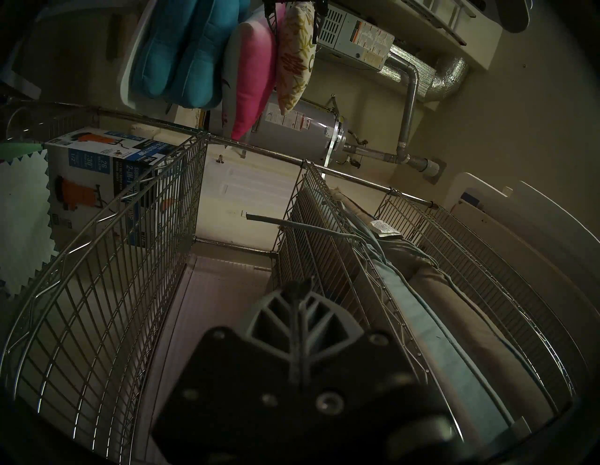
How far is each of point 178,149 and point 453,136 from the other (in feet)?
9.28

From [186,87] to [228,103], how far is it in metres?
0.16

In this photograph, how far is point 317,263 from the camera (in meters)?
0.56

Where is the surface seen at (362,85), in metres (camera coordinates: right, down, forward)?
(0.778, -1.668, 2.544)

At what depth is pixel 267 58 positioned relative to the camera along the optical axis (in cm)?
58.6

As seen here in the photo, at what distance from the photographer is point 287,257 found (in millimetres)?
806

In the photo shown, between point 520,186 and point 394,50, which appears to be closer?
point 520,186

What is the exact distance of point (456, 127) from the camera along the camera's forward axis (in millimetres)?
2283

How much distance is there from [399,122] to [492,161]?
4.363 feet

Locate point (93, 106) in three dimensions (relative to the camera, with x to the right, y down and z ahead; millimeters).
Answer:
(-643, -380, 581)

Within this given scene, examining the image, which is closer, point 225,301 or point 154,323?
point 154,323

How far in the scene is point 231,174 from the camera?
1858mm

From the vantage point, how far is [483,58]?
5.953 feet

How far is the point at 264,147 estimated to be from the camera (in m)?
2.40

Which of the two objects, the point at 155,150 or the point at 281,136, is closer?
the point at 155,150

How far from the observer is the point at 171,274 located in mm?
757

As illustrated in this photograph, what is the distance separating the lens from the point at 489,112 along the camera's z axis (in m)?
1.89

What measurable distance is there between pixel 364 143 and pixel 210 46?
2.68m

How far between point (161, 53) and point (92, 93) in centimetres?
118.9

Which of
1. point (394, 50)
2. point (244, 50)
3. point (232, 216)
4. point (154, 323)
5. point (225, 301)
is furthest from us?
point (394, 50)

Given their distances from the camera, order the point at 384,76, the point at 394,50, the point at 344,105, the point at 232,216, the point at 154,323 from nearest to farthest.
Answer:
1. the point at 154,323
2. the point at 232,216
3. the point at 394,50
4. the point at 384,76
5. the point at 344,105

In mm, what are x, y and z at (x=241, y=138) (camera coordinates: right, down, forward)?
(-546, -875, 2214)

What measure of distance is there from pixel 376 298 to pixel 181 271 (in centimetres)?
84.7
